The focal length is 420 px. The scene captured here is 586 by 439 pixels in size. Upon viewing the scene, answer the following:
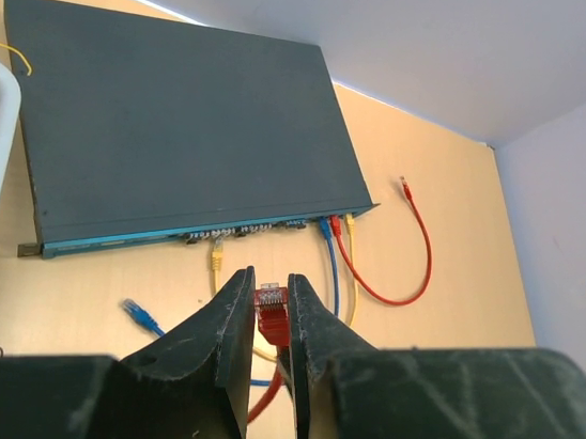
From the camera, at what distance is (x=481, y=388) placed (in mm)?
32

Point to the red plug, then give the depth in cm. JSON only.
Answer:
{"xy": [270, 301], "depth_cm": 14.7}

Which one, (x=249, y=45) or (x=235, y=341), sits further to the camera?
(x=249, y=45)

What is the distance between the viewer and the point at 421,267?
0.714m

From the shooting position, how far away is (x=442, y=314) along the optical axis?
702 mm

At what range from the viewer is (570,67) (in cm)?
74.7

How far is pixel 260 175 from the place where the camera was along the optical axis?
21.27 inches

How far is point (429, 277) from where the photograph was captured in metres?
0.711

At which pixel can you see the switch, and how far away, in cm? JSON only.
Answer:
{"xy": [179, 121], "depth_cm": 50.1}

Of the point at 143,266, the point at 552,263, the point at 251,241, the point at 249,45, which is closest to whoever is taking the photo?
the point at 143,266

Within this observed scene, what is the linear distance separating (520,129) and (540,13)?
0.328 metres

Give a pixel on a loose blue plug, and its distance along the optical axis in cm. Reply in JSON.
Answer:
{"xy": [137, 313], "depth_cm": 43.8}

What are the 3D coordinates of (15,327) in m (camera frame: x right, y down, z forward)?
(-0.261, 0.101, 0.383)

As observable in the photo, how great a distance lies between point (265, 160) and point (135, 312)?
0.812 feet

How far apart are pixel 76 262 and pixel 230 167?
8.07 inches

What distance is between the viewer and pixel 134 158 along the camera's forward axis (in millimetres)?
456

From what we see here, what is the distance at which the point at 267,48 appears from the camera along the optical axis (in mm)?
621

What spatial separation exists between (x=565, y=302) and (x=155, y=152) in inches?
31.36

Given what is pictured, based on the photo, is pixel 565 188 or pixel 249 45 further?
pixel 565 188

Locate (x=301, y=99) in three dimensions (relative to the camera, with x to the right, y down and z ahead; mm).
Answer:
(12, -177, 624)
